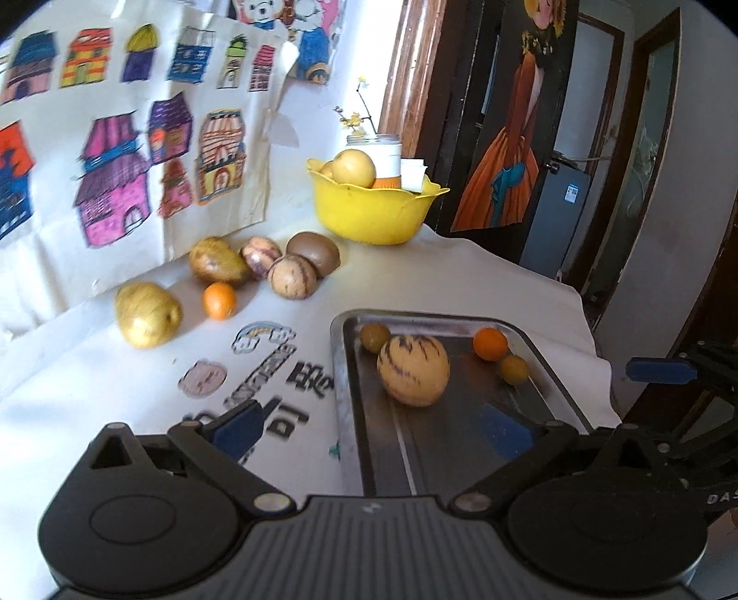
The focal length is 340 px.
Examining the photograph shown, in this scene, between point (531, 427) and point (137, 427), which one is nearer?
point (531, 427)

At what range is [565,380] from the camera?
301 millimetres

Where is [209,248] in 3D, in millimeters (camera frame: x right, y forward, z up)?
(-163, 313, 72)

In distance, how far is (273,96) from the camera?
35.4 cm

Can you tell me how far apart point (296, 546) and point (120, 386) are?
0.236 meters

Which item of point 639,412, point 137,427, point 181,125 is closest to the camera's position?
point 137,427

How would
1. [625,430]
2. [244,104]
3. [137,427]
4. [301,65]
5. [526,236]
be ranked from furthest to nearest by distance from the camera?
[526,236] > [301,65] > [244,104] > [137,427] > [625,430]

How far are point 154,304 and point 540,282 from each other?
53.5 centimetres

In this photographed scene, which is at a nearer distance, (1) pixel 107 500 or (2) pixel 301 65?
(1) pixel 107 500

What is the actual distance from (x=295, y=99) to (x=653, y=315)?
4.388ft

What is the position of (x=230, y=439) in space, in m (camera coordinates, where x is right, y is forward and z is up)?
(-0.048, 0.104, -0.041)

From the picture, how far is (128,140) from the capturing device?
8.00 inches

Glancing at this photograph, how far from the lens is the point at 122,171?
212mm

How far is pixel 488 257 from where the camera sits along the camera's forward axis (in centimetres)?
55.4

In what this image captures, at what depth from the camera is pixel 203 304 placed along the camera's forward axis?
306 mm

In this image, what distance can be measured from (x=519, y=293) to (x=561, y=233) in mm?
1563

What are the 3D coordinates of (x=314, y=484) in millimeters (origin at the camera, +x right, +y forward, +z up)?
(-33, 183, -97)

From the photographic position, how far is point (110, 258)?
230mm

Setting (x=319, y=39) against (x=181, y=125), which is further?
(x=319, y=39)

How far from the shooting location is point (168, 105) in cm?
22.0

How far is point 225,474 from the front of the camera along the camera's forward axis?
0.067 metres

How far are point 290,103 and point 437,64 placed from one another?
282 mm

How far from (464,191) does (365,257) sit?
555mm
